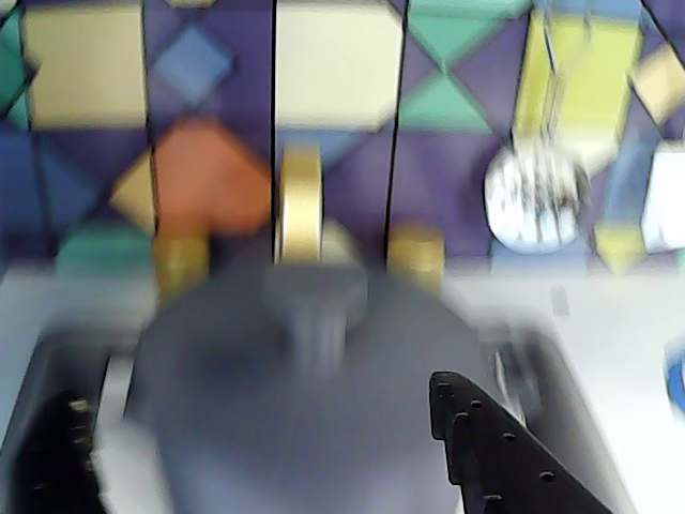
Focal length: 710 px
[request] Determine the distance from pixel (x=305, y=353) to pixel (x=126, y=246). Use cm. Number only.
[reply] 16.0
[request] How much farther off is pixel (x=651, y=229) than pixel (x=553, y=361) (cm)? Number only.
[reply] 5.5
[request] How far does pixel (x=126, y=246) lie from the point of view of this shot (cm)? Number only.
[reply] 35.1
[request] Let me know the depth of pixel (x=169, y=104). Use cm. Number only.
[reply] 31.7
[request] Give me the range from the camera to pixel (x=578, y=88). Use cm. Number only.
[reply] 33.7
[request] Estimate depth: pixel (x=188, y=20). Use cm. Number only.
[reply] 29.8
